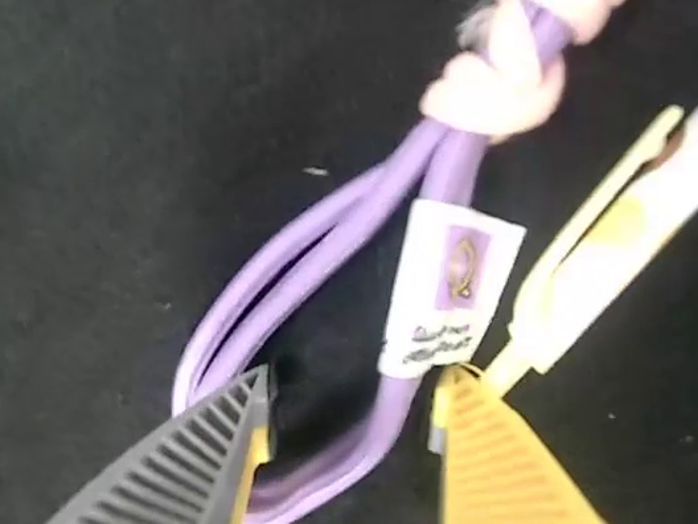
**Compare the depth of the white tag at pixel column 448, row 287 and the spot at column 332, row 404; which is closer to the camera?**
The white tag at pixel column 448, row 287.

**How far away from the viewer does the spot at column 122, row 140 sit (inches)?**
6.0 inches.

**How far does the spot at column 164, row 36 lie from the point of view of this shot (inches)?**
5.8 inches.

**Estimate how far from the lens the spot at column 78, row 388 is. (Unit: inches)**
6.5 inches.

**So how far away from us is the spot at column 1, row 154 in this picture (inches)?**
6.3 inches.

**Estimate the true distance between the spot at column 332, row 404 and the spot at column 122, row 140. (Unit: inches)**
3.4 inches.

